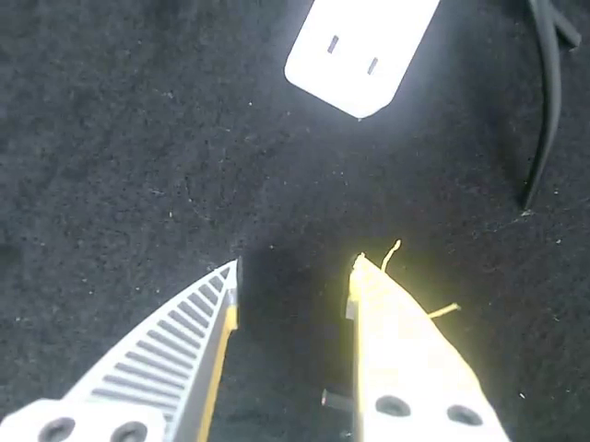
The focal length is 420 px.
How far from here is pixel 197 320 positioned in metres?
0.098

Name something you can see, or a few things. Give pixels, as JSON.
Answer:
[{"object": "white outlet socket", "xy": [359, 48]}]

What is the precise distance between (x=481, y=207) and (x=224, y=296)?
0.092 m

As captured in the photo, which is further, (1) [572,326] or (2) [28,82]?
(1) [572,326]

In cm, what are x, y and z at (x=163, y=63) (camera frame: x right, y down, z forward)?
(-3.6, -4.6, 12.7)

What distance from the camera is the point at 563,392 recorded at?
153mm

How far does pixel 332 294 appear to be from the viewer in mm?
140

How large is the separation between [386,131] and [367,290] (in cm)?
5.5

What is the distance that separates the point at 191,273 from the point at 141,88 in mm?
59

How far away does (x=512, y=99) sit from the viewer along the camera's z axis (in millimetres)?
139

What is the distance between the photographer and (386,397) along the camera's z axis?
7.7cm

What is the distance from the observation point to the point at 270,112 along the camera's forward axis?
13.1 centimetres

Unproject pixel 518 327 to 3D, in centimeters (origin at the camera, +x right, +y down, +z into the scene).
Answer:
(8.2, 3.9, 14.8)

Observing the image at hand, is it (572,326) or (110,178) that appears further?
(572,326)

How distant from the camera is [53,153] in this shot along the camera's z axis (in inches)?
5.00

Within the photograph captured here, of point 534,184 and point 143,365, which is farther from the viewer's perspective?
point 534,184

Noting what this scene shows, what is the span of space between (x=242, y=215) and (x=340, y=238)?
3.3 cm

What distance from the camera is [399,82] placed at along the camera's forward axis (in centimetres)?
13.1
